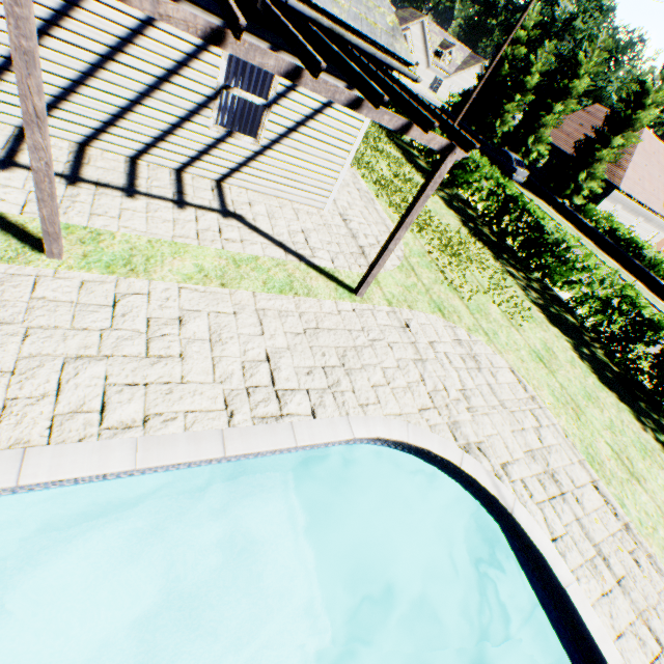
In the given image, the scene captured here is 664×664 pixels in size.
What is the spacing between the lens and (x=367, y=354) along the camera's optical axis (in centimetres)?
569

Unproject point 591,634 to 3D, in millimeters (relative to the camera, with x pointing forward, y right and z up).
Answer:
(4031, 3156, -3672)

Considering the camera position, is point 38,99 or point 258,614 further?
point 258,614

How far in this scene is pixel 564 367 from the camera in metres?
8.73

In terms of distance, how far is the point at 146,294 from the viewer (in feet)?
14.9

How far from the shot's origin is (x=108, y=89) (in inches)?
220

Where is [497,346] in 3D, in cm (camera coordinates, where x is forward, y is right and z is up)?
(791, 394, -33)

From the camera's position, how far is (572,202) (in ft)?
97.2

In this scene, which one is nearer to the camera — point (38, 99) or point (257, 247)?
point (38, 99)

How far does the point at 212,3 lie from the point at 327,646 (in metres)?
10.2

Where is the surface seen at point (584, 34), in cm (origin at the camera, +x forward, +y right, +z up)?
(3359, 2556, 3008)

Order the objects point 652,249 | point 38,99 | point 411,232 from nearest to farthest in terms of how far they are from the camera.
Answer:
point 38,99 → point 411,232 → point 652,249

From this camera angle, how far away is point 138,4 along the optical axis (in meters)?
2.84

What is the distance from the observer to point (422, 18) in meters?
51.9

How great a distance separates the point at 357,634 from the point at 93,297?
260 inches

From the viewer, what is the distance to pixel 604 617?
14.1 ft

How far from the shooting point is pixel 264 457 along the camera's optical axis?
4.14m

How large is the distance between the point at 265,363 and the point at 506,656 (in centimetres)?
564

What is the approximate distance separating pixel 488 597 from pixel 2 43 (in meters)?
11.1

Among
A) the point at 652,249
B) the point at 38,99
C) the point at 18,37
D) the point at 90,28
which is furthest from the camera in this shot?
the point at 652,249

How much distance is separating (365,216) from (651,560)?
9.22 meters

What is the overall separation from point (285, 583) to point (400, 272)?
266 inches
